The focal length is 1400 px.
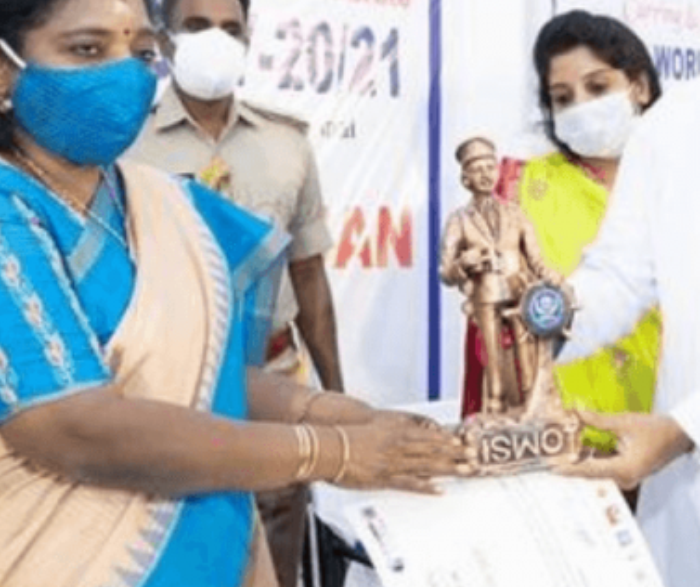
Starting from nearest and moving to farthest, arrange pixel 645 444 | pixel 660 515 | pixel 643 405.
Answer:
pixel 645 444, pixel 660 515, pixel 643 405

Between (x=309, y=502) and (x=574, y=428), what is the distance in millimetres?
1649

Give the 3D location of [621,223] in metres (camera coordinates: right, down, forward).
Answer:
(0.39, -0.10, 2.02)

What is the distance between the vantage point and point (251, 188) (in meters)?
2.97

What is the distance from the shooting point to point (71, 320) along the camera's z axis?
127 centimetres

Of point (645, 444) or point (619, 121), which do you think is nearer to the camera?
point (645, 444)

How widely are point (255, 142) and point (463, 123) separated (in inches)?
35.9

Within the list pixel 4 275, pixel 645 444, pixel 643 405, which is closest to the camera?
pixel 4 275

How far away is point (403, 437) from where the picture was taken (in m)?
1.36

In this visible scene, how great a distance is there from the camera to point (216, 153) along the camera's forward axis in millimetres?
2970

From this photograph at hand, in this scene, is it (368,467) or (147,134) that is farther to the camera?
(147,134)

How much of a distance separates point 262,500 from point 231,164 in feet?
2.34

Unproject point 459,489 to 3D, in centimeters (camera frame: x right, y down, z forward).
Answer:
(11, 19, 140)

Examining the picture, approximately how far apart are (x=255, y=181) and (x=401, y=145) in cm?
74

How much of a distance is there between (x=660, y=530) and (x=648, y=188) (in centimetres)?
48

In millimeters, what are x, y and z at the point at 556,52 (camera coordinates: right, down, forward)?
(434, -506, 2936)

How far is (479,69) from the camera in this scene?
3816 millimetres

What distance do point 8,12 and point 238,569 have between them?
1.95ft

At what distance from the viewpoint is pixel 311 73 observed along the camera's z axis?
3472mm

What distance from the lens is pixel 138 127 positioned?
139 centimetres

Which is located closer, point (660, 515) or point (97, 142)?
point (97, 142)

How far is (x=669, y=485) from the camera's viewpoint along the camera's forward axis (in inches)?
74.2

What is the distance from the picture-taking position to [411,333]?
12.1 ft
